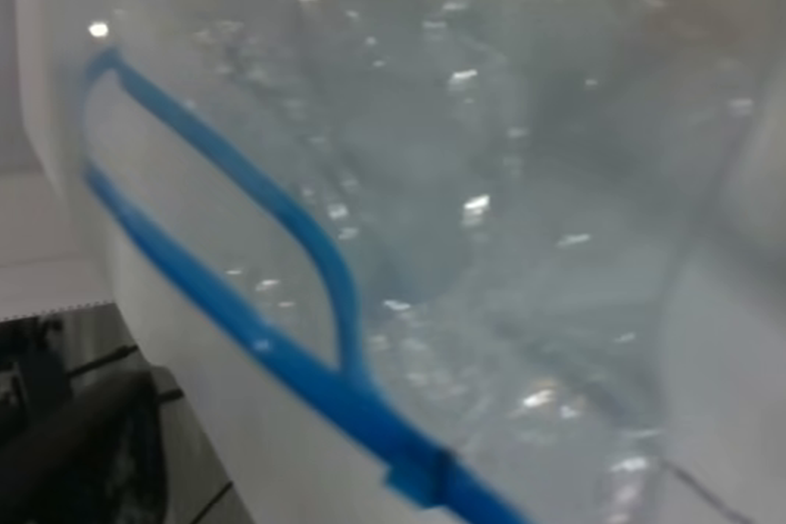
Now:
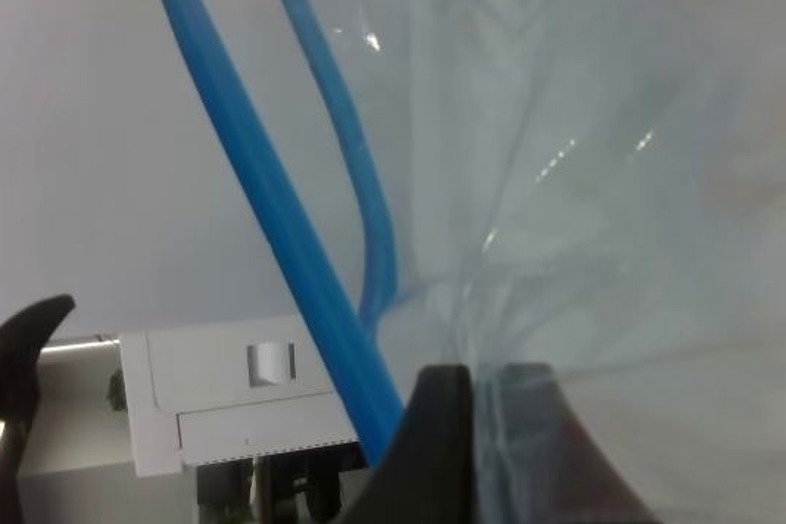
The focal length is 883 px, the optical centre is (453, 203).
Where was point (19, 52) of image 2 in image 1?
out of view
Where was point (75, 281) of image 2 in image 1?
out of view
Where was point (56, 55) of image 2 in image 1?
out of view
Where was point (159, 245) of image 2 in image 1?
out of view
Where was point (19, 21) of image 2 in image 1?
out of view
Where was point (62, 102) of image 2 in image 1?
out of view
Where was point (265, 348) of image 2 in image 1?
out of view
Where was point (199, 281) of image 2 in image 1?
out of view
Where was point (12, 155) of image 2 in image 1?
out of view
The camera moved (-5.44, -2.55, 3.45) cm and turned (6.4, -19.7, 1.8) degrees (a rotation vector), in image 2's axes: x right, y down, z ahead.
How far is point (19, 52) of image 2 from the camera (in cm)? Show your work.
Match in image 1: out of view, so can't triangulate
Depth ≈ 82.7 cm
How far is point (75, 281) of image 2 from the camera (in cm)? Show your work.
Match in image 1: out of view, so can't triangulate
Depth ≈ 93.4 cm
